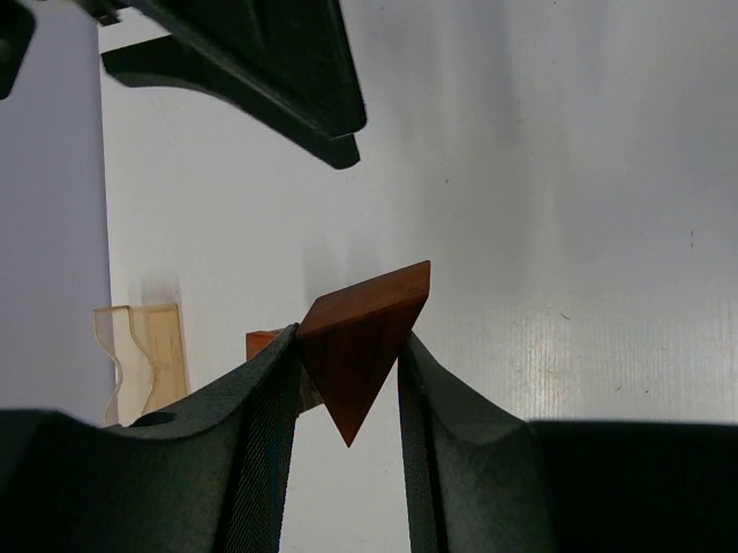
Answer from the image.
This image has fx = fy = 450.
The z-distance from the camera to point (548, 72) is 31.8 centimetres.
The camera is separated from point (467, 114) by 35.0 centimetres.
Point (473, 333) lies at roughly 35.6 centimetres from the camera.
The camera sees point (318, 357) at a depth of 13.2 centimetres.
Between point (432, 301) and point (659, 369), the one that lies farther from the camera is point (432, 301).
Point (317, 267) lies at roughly 43.4 centimetres from the camera.
